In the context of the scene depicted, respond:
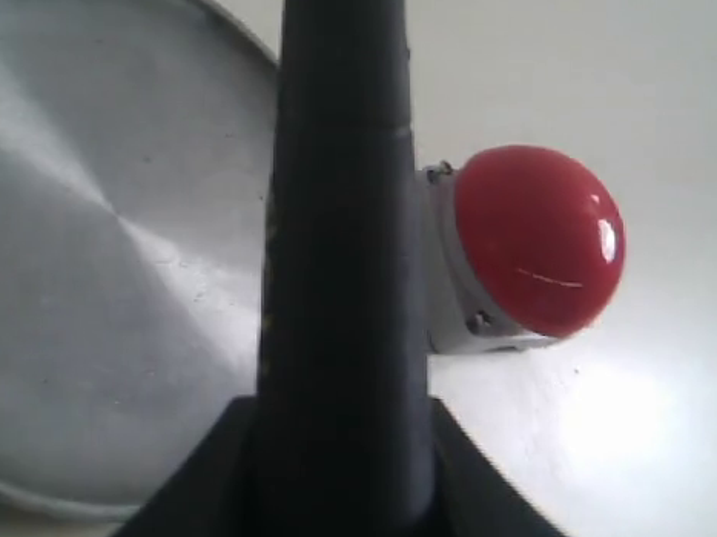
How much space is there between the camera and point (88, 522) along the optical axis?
0.226 meters

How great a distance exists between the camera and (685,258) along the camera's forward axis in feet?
1.787

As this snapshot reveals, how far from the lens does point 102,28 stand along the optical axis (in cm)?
28.5

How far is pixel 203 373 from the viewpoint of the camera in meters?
0.269

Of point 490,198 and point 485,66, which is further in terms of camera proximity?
point 485,66

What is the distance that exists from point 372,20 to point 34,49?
0.653 ft

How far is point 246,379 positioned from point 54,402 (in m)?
0.069

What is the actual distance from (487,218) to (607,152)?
23.8 cm

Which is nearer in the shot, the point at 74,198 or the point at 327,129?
the point at 327,129

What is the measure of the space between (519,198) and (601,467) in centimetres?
16.3

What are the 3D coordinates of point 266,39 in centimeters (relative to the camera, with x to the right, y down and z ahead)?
(-4.4, -10.9, 35.5)

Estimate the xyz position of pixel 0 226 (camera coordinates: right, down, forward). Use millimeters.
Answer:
(-115, -14, 240)

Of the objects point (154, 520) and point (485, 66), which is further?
point (485, 66)

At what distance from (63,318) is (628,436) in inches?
12.42

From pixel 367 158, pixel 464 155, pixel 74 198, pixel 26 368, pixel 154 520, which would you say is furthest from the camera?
pixel 464 155

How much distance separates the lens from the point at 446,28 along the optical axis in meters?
0.455

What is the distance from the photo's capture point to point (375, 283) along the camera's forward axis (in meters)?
0.094

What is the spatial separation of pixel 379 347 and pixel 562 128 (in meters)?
0.440

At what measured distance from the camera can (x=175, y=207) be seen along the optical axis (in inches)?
11.27

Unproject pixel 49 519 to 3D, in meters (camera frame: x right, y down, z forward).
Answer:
(-0.090, 0.073, 0.221)

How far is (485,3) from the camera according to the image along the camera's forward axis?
495mm

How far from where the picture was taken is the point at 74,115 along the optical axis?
0.271 metres

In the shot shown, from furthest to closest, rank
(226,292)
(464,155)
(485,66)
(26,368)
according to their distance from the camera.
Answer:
1. (485,66)
2. (464,155)
3. (226,292)
4. (26,368)
